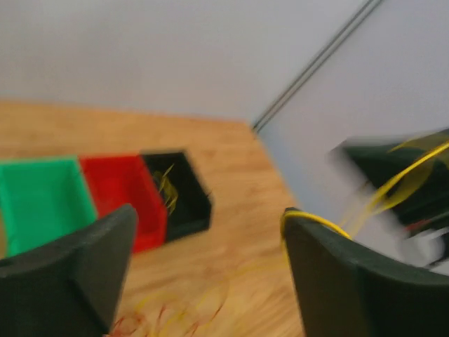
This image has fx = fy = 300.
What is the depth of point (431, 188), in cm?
23.9
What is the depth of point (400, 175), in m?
0.240
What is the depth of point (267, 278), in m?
0.692
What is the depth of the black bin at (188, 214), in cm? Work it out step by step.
True size ≈ 18.1 cm
Opposite edges: (169, 152), (192, 234)
Size in the image = √((192 - 169)² + (234 - 152)²) = 85 px
Distance = focal length × true size / size in the image = 300 × 18.1 / 85 = 63.9 cm
